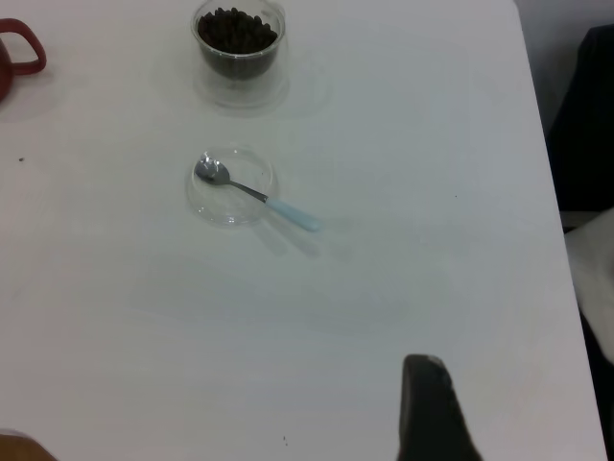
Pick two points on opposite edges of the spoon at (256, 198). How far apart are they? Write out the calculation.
True span ≈ 12.6 cm
Opposite edges: (198, 163), (311, 231)
Apparent span = √((311 - 198)² + (231 - 163)²) = 132 px
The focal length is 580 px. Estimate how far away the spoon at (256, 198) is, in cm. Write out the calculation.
Distance = focal length · true span / apparent span = 580 · 12.6 / 132 = 55.4 cm
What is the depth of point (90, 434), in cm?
42.6
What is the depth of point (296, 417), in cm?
44.5
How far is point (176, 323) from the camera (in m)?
0.474
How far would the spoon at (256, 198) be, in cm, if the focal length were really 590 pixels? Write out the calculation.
Distance = focal length · true span / apparent span = 590 · 12.6 / 132 = 56.3 cm
